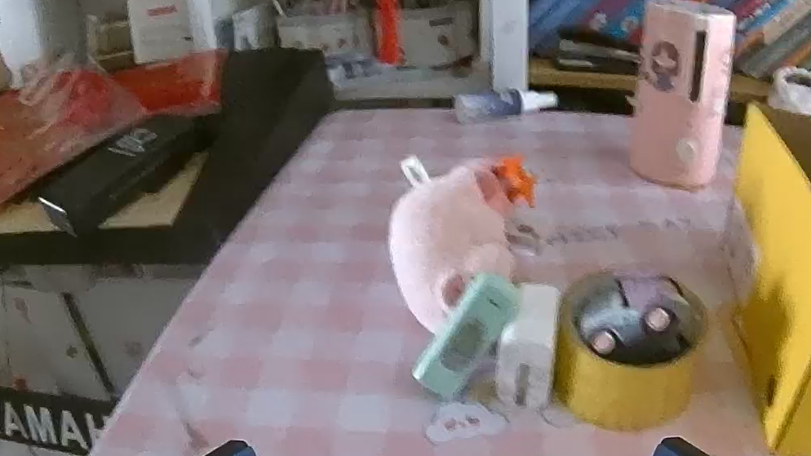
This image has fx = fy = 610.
Prompt: From the camera's view, which side of the plush faces away from the toy car, right or left, so a sideways reach there won't hit the toy car?
Options: left | right
Response: left

Prompt: The plush is not as close as the pink cylinder seen at [680, 95] to which side edge of the photo, left or right?
Options: right | left
Response: right

Prompt: Is it correct to say that the toy car sits farther from the camera than the pink cylinder seen at [680, 95]?
Options: no | yes
Response: no

Prompt: Tap the pink cylinder seen at [680, 95] on its side nearest the white charger. Does it scoot right or left as the camera sees it?
Options: right | left
Response: right

Prompt: If the photo is revealed on screen with an upward wipe, which of the plush or the pink cylinder seen at [680, 95] shows up first?
Options: the pink cylinder | the plush
Response: the plush

Prompt: If the two objects were slid sideways until they lined up along the camera's line of sight, which would block the other from view, the pink cylinder seen at [680, 95] or the tape roll?
Options: the tape roll | the pink cylinder
Response: the tape roll

